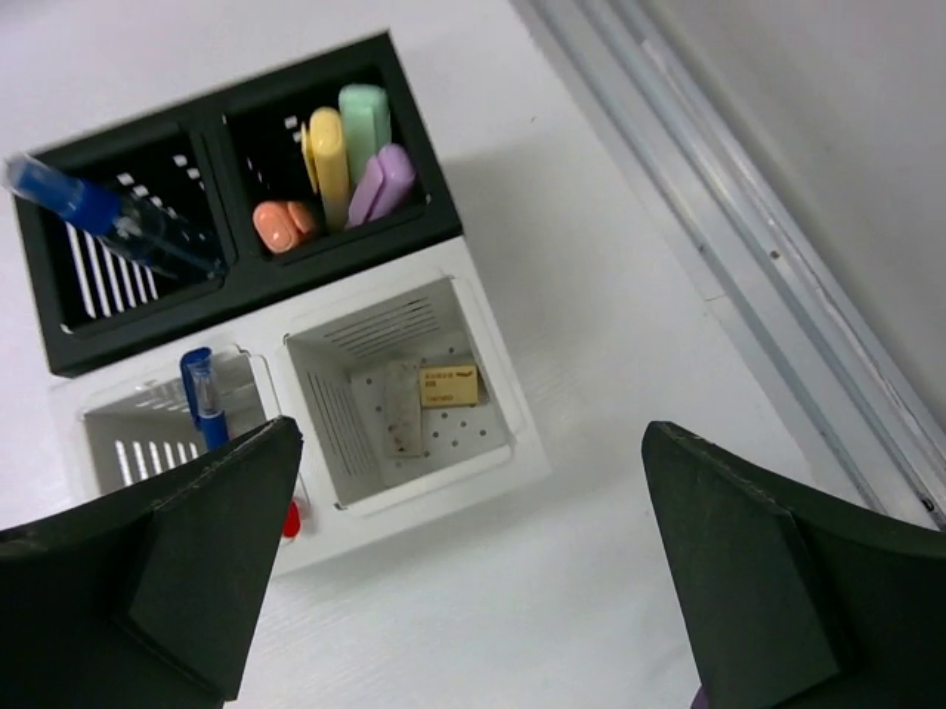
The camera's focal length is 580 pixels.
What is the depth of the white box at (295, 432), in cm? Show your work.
Physical size ≈ 10.4 cm
Opposite edges: (252, 314), (339, 552)
Size in pixels = √((339 − 252)² + (552 − 314)²) = 253 px
Depth = focal length × physical size / size in pixels = 580 × 10.4 / 253 = 23.8 cm
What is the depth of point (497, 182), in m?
0.39
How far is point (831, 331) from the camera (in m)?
0.38
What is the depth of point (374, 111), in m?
0.27
